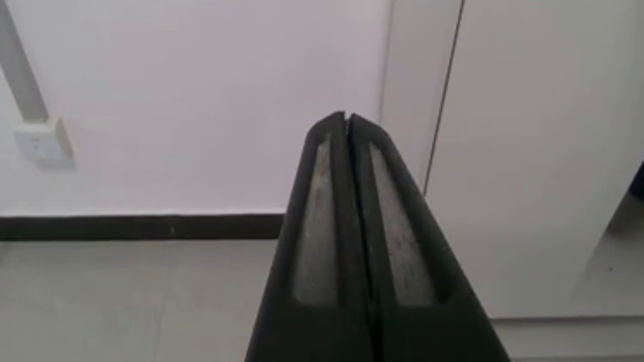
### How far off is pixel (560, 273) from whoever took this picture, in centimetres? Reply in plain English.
The depth of pixel (560, 273) is 70.1 cm.

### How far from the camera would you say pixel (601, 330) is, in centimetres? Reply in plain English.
Pixel (601, 330) is at a depth of 88.1 cm.

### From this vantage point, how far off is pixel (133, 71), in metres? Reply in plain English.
Pixel (133, 71) lies at roughly 0.735 m from the camera.

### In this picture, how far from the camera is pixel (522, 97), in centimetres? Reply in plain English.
Pixel (522, 97) has a depth from the camera of 49.6 cm.

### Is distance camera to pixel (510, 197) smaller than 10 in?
no

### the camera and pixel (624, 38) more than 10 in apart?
yes

